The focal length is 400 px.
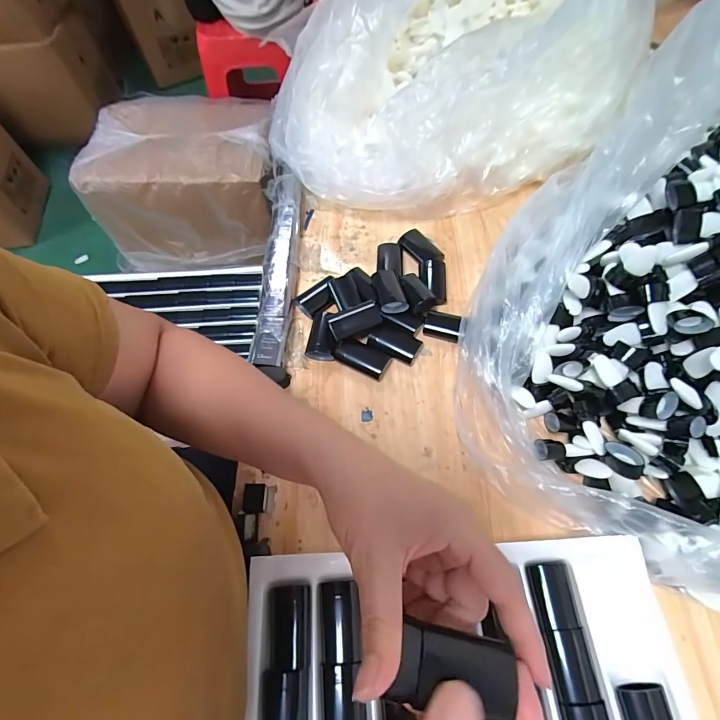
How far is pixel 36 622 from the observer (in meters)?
0.147

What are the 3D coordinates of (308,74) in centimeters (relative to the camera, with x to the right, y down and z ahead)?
(-7.5, -41.8, 58.5)

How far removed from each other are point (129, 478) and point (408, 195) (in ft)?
1.491

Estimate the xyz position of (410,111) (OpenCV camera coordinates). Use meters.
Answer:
(0.058, -0.286, 0.460)

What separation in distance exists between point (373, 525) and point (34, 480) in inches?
5.89

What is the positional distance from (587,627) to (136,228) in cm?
140.7

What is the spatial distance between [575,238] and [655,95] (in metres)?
0.165

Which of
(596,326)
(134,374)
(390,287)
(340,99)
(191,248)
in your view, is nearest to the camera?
(134,374)

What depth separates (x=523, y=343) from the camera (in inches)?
16.11

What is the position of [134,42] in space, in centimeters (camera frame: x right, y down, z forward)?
(-110.6, -155.5, 195.2)

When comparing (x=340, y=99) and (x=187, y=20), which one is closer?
(x=340, y=99)

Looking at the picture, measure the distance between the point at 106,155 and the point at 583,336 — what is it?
50.22 inches

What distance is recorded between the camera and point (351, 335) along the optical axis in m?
0.458

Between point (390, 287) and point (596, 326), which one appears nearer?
point (596, 326)

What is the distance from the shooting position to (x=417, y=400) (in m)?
0.438

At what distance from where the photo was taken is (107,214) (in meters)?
1.195

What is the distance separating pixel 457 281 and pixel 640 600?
0.368 m

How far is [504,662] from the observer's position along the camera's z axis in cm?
19.2

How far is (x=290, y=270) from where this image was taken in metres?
0.519

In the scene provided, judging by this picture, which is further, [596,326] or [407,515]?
[596,326]

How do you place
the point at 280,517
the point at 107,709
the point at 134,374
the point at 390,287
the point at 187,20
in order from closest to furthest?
the point at 107,709 → the point at 134,374 → the point at 280,517 → the point at 390,287 → the point at 187,20

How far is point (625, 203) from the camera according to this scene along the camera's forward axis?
41.6cm

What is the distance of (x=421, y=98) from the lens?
1.498 ft
